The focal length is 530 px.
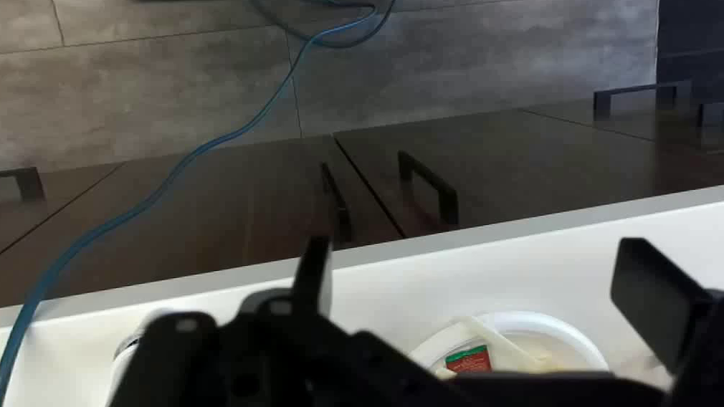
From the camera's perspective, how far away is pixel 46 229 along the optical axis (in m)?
0.628

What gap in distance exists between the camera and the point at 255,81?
1.260 meters

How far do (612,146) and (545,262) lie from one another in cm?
36.2

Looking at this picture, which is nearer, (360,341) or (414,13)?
(360,341)

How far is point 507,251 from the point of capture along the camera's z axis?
0.427 meters

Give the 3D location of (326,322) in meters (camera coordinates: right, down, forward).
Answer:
(-0.008, 0.025, 0.113)

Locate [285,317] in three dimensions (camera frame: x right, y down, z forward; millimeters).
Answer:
(-16, 24, 113)

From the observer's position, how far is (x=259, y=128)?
4.241 feet

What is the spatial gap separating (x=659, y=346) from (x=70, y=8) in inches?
52.24

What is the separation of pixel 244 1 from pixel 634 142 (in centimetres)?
89.0

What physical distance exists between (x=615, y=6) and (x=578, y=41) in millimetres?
124

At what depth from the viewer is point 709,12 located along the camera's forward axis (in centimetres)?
135.9

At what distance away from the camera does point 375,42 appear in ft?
4.153

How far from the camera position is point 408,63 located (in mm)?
1291

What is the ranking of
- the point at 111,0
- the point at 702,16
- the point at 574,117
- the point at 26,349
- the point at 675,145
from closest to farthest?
the point at 26,349 → the point at 675,145 → the point at 574,117 → the point at 111,0 → the point at 702,16

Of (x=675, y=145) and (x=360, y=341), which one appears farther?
(x=675, y=145)

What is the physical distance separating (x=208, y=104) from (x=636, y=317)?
1.230 meters

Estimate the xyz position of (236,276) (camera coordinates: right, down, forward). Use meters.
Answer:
(-0.099, 0.058, 0.419)

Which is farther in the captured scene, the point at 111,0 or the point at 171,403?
the point at 111,0

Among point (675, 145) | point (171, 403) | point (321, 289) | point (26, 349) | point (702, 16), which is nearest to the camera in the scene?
point (171, 403)

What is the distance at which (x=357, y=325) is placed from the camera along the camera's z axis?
1.380 feet

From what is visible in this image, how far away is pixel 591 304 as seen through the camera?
453 mm

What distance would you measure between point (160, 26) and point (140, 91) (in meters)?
0.155
